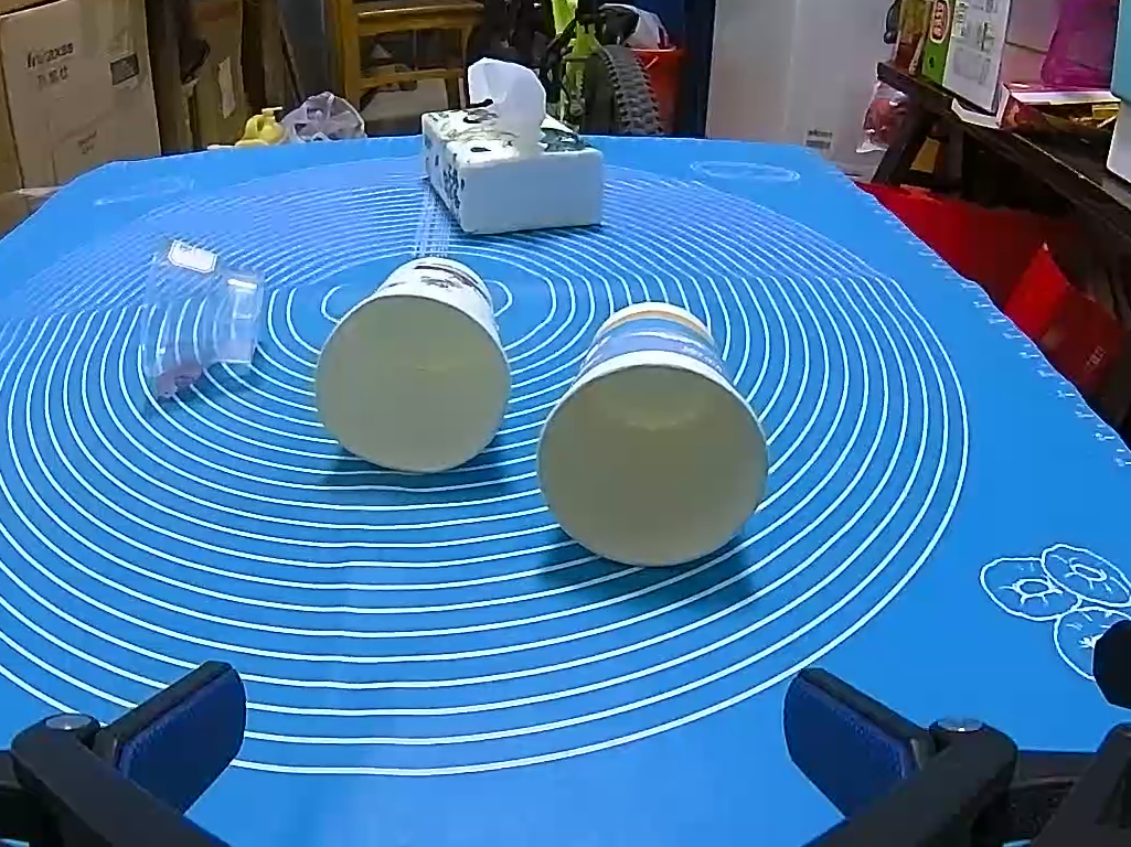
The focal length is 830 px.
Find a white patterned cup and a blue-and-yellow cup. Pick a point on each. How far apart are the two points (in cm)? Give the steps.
White patterned cup: pixel (412, 379), depth ~ 28.0 cm
Blue-and-yellow cup: pixel (654, 446), depth ~ 23.8 cm
Offset in the image plane ~ 8.0 cm
Depth offset = 28.0 - 23.8 = 4.2 cm
Total distance = sqrt(offset in the image plane**2 + depth offset**2) = sqrt(8.0**2 + 4.2**2) = 9.0 cm
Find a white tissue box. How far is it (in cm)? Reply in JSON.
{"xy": [514, 175], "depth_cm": 46.6}
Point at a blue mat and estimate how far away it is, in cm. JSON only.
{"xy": [409, 639], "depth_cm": 23.8}
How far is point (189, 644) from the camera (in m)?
0.233
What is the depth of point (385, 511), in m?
0.284
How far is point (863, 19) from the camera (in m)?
1.274
